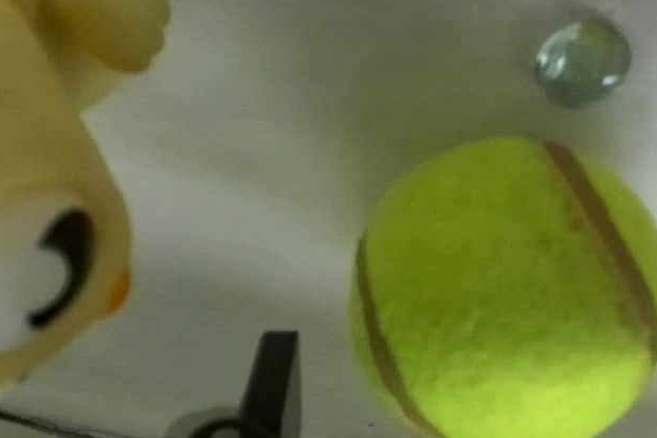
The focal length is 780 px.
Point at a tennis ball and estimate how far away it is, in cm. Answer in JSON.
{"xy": [512, 292], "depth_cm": 12.7}
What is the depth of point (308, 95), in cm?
16.6
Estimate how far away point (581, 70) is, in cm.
15.9
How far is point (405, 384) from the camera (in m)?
0.135
